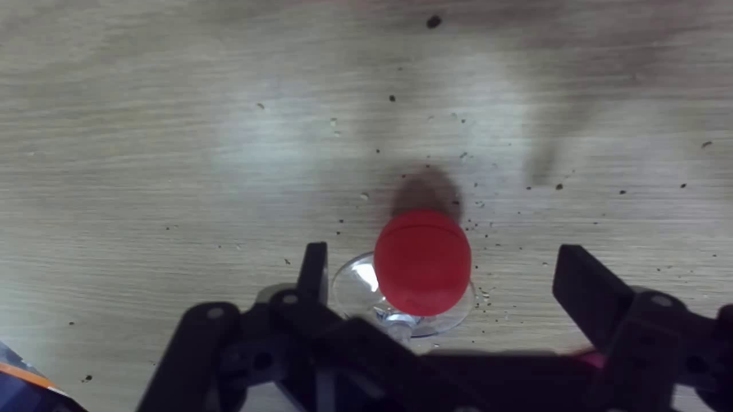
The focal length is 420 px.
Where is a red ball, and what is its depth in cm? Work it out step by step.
Position in the image: (424, 248)
Opposite edges: (422, 210), (422, 315)
Apparent size = 315 - 210 = 105 px
Actual size ≈ 4.3 cm
Distance = focal length × actual size / apparent size = 420 × 4.3 / 105 = 17.2 cm
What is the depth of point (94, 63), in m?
0.156
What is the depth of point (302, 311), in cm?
11.0
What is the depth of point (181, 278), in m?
0.245
